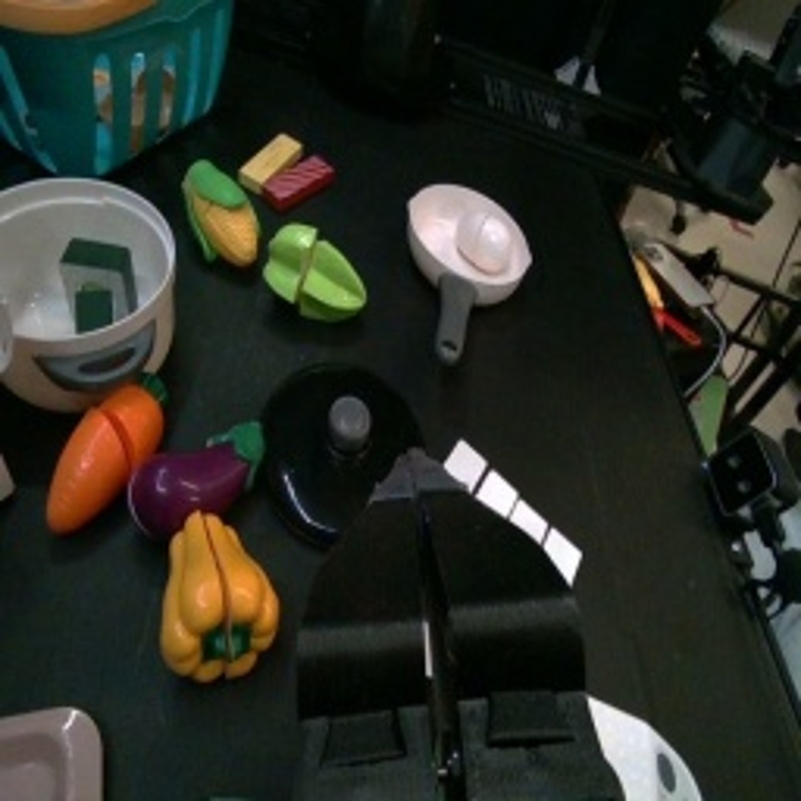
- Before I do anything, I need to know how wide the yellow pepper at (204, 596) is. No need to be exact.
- around 5 cm
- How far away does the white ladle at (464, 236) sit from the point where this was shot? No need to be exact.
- around 44 cm
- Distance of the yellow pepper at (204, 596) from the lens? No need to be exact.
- around 21 cm
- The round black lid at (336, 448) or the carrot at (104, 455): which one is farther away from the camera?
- the round black lid
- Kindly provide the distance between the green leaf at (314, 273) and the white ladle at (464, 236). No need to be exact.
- around 15 cm
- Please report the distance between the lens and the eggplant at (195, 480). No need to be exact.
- around 25 cm
